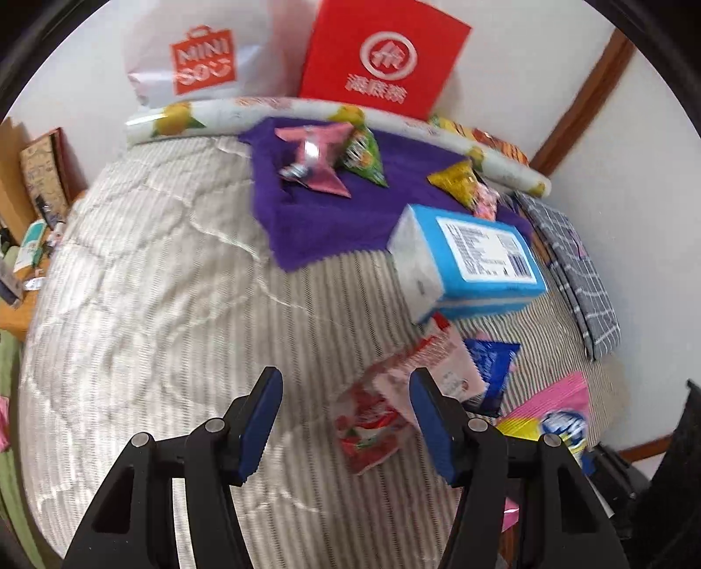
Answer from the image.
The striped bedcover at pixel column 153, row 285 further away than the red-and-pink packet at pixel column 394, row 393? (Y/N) Y.
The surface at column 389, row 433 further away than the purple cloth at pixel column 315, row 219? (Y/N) N.
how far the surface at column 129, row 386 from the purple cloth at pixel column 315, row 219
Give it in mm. Approx. 194 mm.
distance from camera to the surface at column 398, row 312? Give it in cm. Approx. 23.1 cm.
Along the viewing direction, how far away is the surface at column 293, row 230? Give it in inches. Approx. 8.2 in.
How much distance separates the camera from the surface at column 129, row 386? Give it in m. Approx. 0.138 m.
